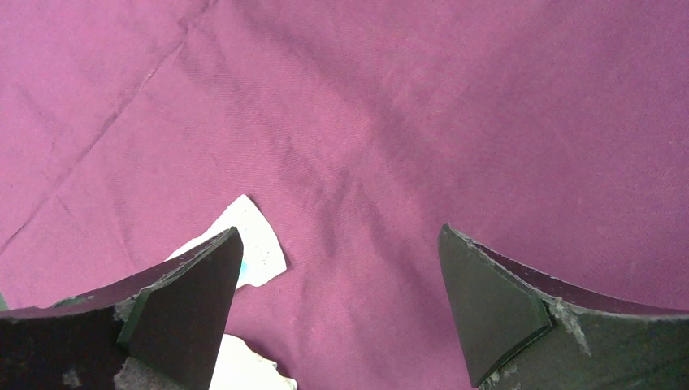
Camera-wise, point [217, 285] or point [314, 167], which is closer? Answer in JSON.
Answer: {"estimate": "point [217, 285]"}
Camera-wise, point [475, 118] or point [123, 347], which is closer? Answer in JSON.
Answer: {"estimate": "point [123, 347]"}
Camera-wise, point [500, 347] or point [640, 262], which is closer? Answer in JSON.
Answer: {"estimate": "point [500, 347]"}
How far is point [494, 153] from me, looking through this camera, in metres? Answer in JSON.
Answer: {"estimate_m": 0.198}
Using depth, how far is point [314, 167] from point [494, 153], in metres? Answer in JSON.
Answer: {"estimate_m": 0.108}
